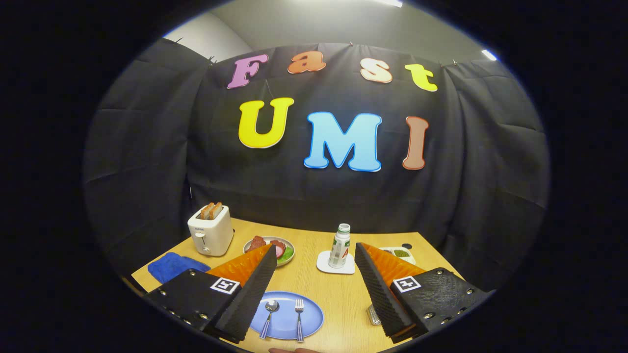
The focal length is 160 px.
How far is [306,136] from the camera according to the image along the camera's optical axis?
2.377ft

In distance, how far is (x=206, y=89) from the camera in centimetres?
76.1

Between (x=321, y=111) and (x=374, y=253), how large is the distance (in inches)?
29.27

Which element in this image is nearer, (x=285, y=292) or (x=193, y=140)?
(x=285, y=292)

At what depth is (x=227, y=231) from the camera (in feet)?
1.79

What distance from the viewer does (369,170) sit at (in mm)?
706

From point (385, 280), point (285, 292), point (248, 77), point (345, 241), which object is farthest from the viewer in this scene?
point (248, 77)

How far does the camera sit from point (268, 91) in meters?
0.72

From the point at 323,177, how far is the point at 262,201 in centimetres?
34.5

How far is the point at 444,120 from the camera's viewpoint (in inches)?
24.35

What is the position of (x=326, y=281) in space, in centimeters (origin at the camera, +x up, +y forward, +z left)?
(-35.5, 41.6, -2.5)

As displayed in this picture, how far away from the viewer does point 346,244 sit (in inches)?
18.44

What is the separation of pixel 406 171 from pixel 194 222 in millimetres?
925

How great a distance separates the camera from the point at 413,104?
634 mm

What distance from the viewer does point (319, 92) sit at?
0.69m

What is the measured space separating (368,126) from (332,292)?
763 mm

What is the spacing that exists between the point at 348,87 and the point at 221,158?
0.82 metres

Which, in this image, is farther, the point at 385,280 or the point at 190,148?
the point at 190,148

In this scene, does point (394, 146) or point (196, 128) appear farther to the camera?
point (196, 128)

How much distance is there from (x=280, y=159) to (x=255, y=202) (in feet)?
0.97

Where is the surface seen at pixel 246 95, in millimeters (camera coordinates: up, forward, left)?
(579, 736, 413)

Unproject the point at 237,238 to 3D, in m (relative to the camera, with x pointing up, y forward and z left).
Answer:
(-0.282, 0.611, 0.355)

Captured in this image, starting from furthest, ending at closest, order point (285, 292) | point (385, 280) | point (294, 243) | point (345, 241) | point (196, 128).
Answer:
point (196, 128) > point (294, 243) > point (345, 241) > point (285, 292) > point (385, 280)
